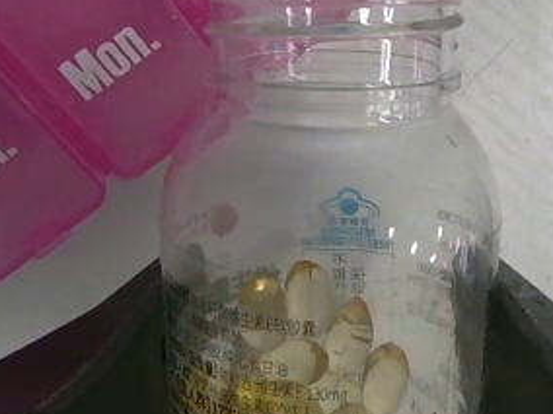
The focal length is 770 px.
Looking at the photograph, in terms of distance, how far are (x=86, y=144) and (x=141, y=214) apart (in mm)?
35

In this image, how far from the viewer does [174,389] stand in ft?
0.383

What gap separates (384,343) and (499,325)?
0.82 inches

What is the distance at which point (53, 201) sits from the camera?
0.415 ft

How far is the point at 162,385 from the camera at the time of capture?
118 millimetres

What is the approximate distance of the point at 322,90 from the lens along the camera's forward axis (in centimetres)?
10.0

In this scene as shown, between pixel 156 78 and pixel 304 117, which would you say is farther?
pixel 156 78

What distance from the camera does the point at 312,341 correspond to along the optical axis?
0.101m

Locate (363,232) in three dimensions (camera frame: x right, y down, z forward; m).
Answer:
(0.011, 0.003, 0.099)

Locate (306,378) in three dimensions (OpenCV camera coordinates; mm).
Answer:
(4, 22, 101)

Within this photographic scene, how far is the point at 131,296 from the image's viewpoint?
0.386 feet

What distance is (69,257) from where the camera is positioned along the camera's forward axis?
0.513ft

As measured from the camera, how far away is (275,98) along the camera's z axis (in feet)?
0.333

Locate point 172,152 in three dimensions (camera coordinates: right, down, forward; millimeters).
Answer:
(-17, -9, 130)

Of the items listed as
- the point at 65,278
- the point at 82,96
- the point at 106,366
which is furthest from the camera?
the point at 65,278

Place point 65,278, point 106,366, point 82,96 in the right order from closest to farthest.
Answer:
point 106,366 < point 82,96 < point 65,278

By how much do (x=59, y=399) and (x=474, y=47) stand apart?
118mm

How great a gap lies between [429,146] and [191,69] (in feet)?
0.139

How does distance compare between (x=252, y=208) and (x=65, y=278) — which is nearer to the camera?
(x=252, y=208)

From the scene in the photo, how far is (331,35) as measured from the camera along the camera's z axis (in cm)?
9.8

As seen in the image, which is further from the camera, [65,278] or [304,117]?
[65,278]

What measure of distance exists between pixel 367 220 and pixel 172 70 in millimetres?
44
